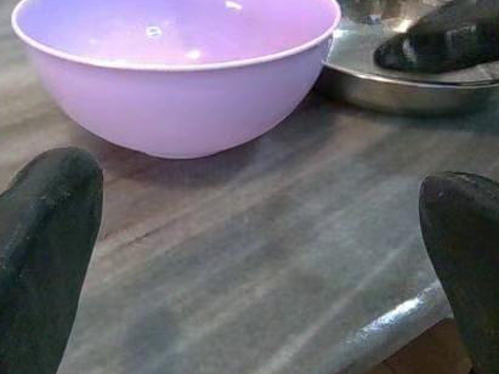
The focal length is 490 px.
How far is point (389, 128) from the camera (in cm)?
25.8
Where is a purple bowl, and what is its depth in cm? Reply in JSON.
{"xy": [181, 50], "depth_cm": 27.4}
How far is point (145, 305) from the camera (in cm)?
16.2
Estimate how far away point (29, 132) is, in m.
0.248
